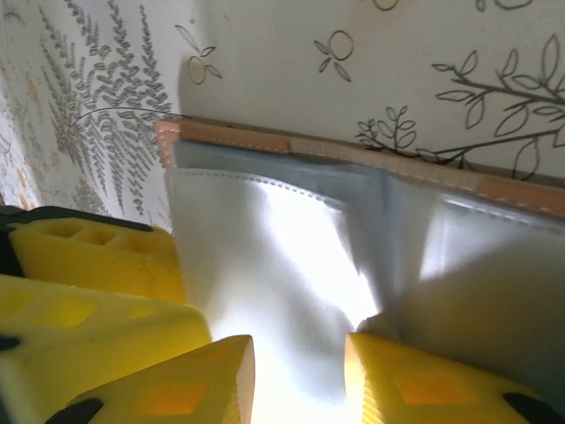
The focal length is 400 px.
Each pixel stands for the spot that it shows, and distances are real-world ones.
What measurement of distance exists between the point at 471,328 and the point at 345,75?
0.055m

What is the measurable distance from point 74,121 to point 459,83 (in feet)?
0.655

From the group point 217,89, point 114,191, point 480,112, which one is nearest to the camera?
point 480,112

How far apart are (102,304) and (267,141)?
2.09 inches

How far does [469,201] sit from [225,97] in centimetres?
7.0

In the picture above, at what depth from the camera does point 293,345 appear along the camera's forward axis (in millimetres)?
112

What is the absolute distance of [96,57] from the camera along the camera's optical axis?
6.26 inches

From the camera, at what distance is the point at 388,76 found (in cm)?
7.2

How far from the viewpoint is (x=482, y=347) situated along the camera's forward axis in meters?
0.075

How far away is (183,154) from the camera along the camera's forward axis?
12.1 centimetres

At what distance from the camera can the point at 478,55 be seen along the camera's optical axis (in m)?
0.059

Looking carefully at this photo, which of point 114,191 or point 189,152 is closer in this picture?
point 189,152

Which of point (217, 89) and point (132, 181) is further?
point (132, 181)

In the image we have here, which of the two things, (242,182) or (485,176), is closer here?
(485,176)

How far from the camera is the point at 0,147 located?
0.397 m

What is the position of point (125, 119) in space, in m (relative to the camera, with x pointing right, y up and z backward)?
(-0.063, 0.037, -0.160)

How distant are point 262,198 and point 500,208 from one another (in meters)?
0.053

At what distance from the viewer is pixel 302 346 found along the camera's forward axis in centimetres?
10.9

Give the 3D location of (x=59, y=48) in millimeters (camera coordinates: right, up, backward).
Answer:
(-103, 76, -184)

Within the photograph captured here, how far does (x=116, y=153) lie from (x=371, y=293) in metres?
0.141

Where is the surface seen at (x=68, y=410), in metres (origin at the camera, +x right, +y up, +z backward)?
(-0.033, -0.031, -0.063)

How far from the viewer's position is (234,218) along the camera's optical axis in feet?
0.348

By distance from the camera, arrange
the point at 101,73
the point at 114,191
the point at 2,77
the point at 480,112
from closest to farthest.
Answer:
the point at 480,112
the point at 101,73
the point at 114,191
the point at 2,77
